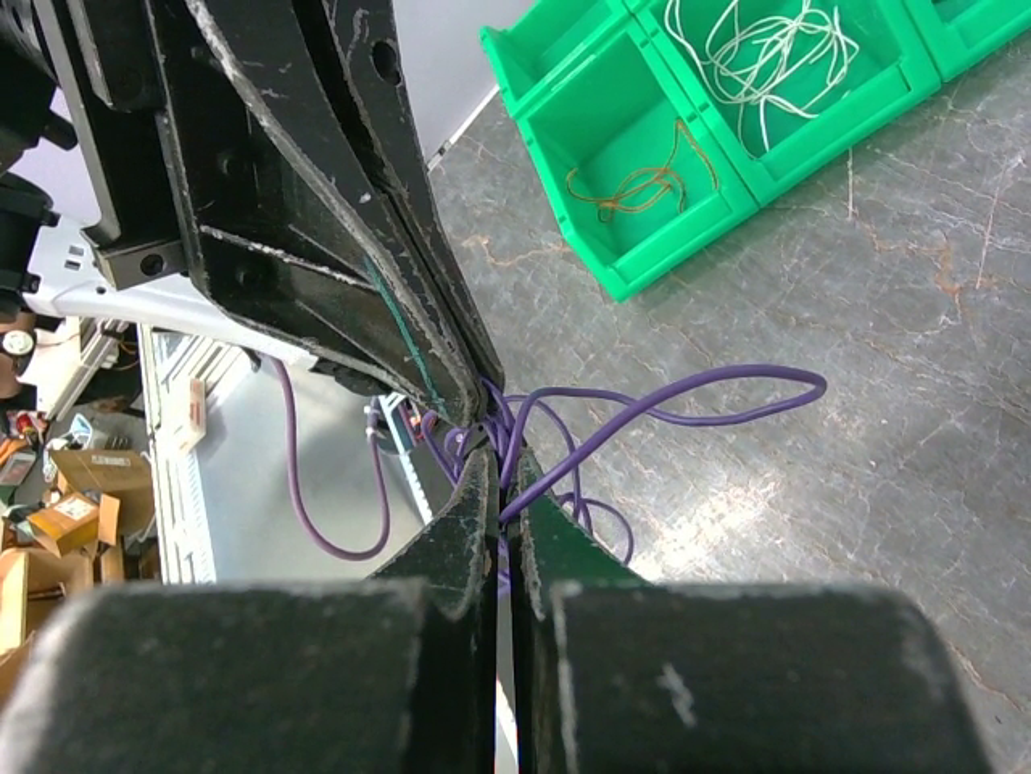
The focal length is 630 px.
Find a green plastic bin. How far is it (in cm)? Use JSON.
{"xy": [603, 121], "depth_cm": 54.0}
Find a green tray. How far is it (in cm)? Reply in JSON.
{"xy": [893, 76], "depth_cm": 37.9}
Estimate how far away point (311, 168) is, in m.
0.12
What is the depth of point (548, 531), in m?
0.10
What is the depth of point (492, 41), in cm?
58.1
